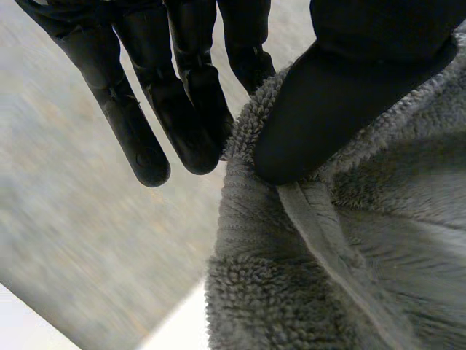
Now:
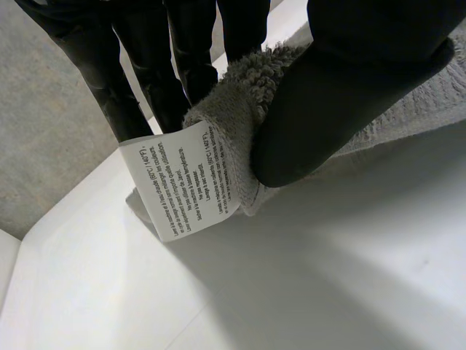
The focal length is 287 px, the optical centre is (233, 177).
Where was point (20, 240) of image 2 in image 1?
out of view
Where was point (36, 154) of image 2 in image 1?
[139, 278]
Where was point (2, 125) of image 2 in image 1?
[112, 251]
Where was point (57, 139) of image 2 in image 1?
[159, 261]
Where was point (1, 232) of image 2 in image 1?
out of view
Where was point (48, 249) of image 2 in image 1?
out of view
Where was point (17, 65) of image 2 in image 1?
[129, 193]
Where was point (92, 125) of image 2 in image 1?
[193, 243]
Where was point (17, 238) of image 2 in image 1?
out of view
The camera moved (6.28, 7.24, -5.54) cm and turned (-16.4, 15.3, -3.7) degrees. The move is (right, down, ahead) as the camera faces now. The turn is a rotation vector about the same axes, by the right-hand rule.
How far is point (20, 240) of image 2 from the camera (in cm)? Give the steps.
Same point in image 1: out of view, so can't triangulate
Depth by eye ≈ 60.3 cm
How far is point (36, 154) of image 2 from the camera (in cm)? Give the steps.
Same point in image 1: (139, 278)
Lens distortion: small
Corrected for the turn = (139, 278) rotated by (16.4, -15.3, 3.7) degrees = (48, 190)
Parallax in y = 190 - 154 = 36 px
Pixels from centre = 190 - 177 = 13 px
Depth = (focal length × move down - pixels from centre × move ahead) / parallax = (287 × 7.24 - 13 × (-5.54)) / 36 = (2077.88 - (-72.02)) / 36 = 2149.9 / 36 = 59.7 cm
